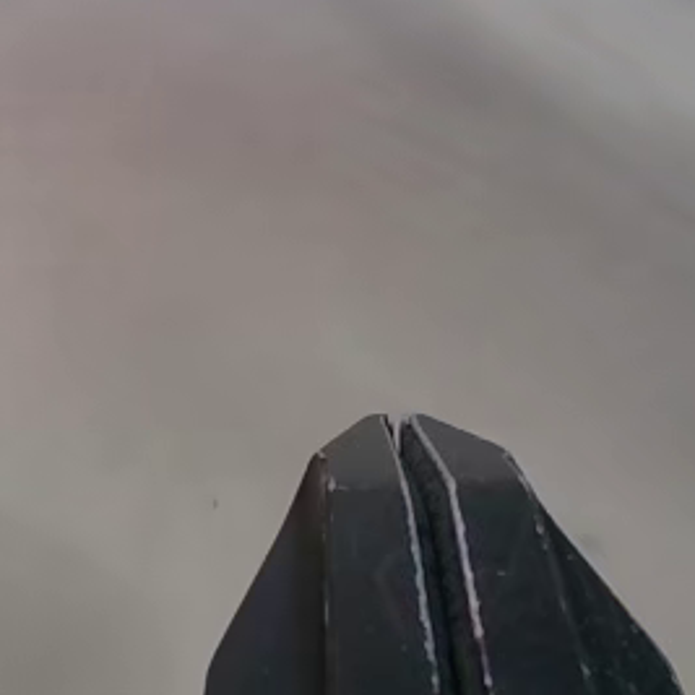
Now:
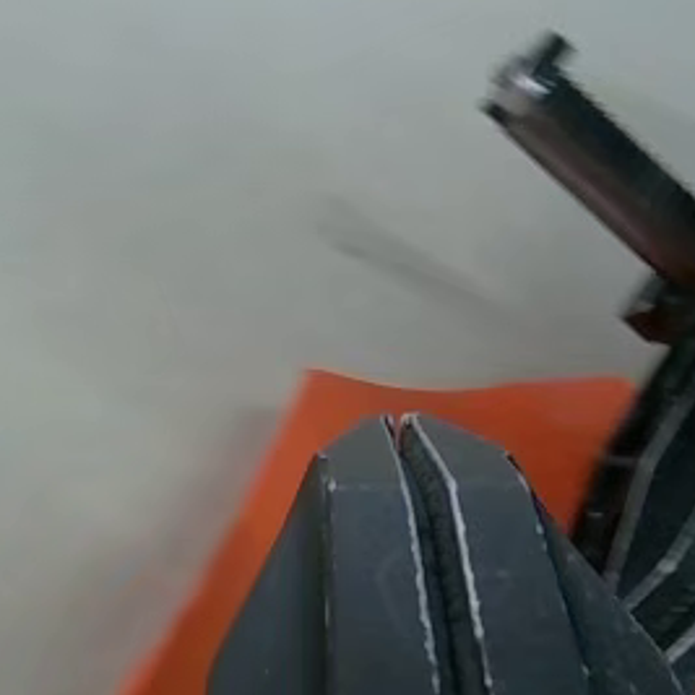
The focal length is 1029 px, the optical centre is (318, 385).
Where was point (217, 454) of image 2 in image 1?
[245, 266]
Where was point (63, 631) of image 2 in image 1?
[133, 373]
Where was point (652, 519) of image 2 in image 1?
moved
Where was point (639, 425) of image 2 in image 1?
moved
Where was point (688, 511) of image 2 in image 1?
moved
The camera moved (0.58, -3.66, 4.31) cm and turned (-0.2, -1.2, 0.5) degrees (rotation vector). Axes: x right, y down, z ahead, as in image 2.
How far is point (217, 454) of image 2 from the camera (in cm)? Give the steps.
Match in image 1: (245, 266)
Lens distortion: small
With the camera's turn undone = (245, 266) rotated by (0.2, 1.2, -0.5) degrees = (266, 263)
Shift in y = 263 − 454 = -191 px
Pixels from centre = 263 − 385 = -122 px
Depth = (focal length × move down − pixels from centre × move ahead) ÷ shift = (1029 × (-3.66) − (-122) × 4.31) ÷ (-191) = (-3766.14 − (-525.82)) ÷ (-191) = -3240.32 ÷ (-191) = 17.0 cm
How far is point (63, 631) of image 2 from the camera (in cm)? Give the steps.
Match in image 1: (133, 373)
Lens distortion: small
With the camera's turn undone = (133, 373) rotated by (0.2, 1.2, -0.5) degrees = (155, 371)
Shift in y = 371 − 631 = -260 px
Pixels from centre = 371 − 385 = -14 px
Depth = (focal length × move down − pixels from centre × move ahead) ÷ shift = (1029 × (-3.66) − (-14) × 4.31) ÷ (-260) = (-3766.14 − (-60.34)) ÷ (-260) = -3705.8 ÷ (-260) = 14.3 cm
